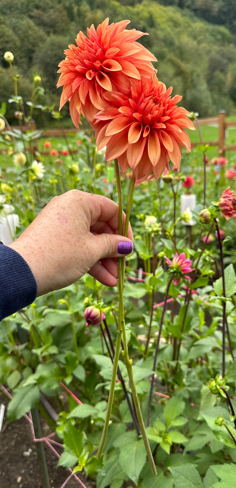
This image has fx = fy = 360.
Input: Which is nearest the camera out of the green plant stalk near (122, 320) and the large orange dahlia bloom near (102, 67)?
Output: the large orange dahlia bloom
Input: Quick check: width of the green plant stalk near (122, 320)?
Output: 0.7cm
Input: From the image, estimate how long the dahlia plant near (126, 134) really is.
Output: 53.3cm
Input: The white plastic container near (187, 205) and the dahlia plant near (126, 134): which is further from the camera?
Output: the white plastic container
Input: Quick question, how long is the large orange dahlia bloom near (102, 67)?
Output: 13.0cm
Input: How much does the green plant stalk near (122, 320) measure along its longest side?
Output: 45.1cm
